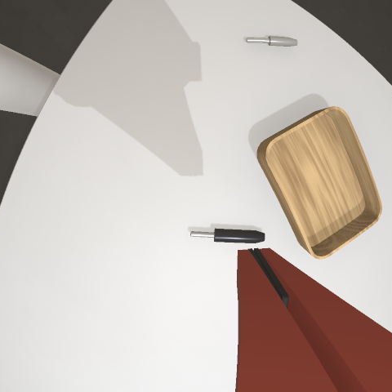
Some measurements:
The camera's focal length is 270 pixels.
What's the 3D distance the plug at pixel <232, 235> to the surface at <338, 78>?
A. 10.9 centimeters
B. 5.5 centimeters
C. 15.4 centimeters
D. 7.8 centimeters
C
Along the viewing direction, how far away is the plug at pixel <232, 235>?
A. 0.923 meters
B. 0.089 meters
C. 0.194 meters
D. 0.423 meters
C
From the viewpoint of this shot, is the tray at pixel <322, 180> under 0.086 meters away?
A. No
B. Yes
A
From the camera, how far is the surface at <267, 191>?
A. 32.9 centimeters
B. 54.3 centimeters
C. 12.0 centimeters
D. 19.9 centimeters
D
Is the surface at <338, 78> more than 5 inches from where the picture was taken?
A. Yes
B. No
A
